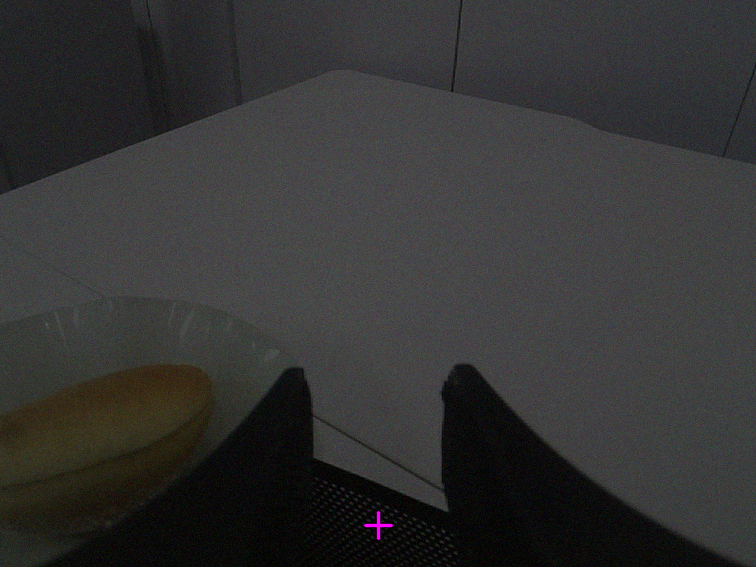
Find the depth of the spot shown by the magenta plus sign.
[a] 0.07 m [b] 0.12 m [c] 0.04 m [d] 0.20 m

d

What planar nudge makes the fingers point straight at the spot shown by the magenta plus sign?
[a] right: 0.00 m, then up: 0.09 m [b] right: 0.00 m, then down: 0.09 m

b

